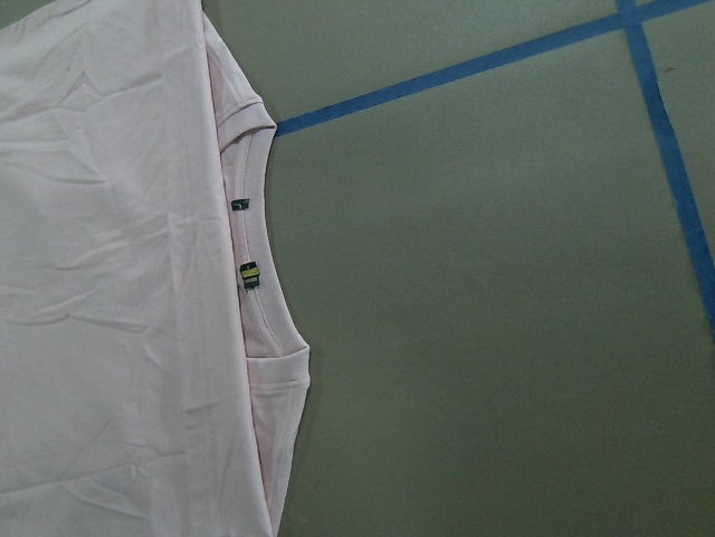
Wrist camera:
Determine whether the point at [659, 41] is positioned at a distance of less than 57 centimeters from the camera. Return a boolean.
true
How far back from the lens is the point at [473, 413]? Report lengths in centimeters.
about 29.9 centimeters
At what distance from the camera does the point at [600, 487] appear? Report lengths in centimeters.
about 27.5 centimeters
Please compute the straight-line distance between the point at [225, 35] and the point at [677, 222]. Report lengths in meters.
about 0.326 meters
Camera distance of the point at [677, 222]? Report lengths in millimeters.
about 281 millimeters
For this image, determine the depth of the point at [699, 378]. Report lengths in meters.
about 0.269 meters
